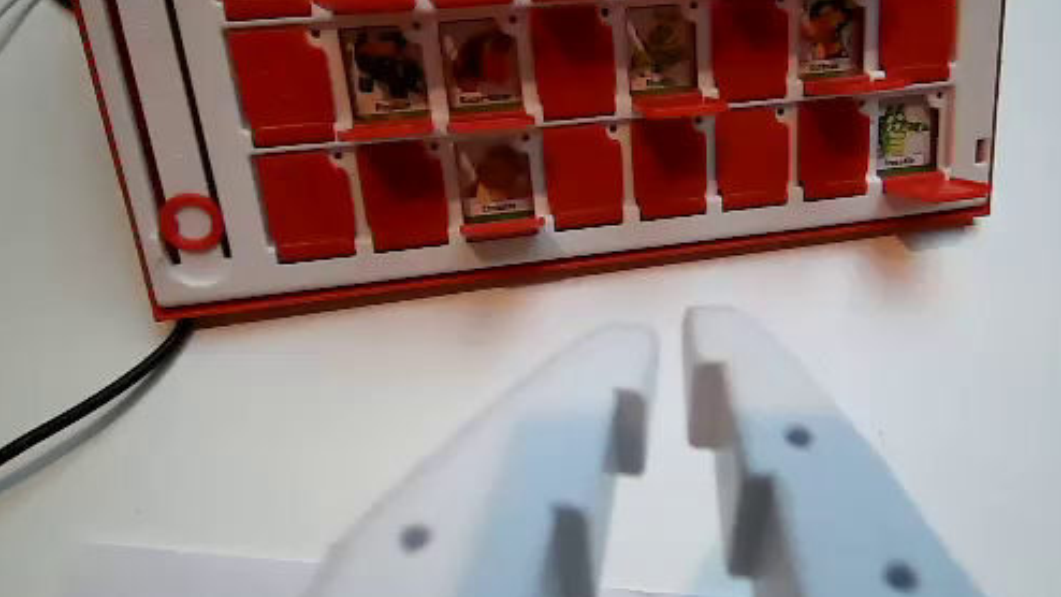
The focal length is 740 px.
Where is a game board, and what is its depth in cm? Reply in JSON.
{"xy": [553, 48], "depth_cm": 25.0}
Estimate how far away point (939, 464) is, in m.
0.25
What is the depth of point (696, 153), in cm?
26.8
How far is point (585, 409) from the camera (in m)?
0.09
